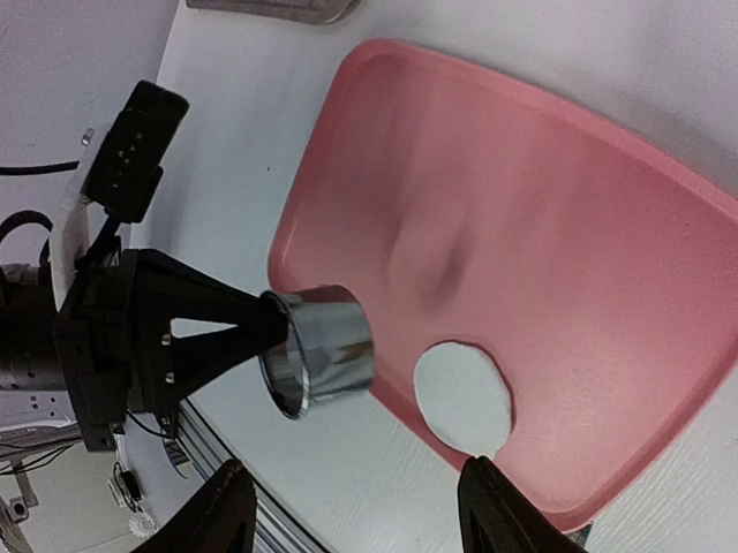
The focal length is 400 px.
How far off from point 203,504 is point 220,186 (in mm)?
369

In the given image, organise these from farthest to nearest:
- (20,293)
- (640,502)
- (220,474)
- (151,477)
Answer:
1. (151,477)
2. (640,502)
3. (20,293)
4. (220,474)

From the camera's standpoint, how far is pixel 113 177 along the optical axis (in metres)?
0.13

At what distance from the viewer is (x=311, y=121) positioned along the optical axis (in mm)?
301

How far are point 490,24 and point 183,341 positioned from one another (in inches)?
10.02

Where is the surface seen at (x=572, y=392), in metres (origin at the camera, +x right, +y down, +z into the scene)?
(0.118, 0.064, 0.195)

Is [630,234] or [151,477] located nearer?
[630,234]

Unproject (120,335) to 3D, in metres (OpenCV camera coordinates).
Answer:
(-0.088, 0.021, 0.127)

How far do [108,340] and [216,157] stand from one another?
12.43 inches

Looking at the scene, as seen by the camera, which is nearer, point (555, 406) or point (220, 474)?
point (220, 474)

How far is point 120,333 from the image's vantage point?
12.6 cm

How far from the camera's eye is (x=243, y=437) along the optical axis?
16.22 inches

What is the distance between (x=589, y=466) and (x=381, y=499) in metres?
0.17

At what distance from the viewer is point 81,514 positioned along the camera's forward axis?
1144mm

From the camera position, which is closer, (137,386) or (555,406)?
(137,386)

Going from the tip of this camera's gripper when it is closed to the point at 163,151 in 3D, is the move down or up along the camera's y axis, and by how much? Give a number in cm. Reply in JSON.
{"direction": "up", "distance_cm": 9.8}

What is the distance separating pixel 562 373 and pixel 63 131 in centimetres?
67.2

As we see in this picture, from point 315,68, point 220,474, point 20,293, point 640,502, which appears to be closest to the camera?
point 220,474

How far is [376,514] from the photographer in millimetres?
297

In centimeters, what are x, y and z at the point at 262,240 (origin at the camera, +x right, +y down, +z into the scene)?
(-8.9, -3.4, 35.2)

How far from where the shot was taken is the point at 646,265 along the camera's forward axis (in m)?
0.17

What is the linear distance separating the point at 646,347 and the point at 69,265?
276 mm

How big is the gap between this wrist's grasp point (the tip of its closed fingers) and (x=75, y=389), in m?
0.11

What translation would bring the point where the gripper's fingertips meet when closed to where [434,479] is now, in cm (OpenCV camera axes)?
(5.0, 9.5, 16.4)

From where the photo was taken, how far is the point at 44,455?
1.943 feet

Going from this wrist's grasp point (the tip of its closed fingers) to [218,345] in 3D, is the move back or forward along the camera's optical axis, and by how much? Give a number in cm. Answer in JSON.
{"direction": "forward", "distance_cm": 9.3}

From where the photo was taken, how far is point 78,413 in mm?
122
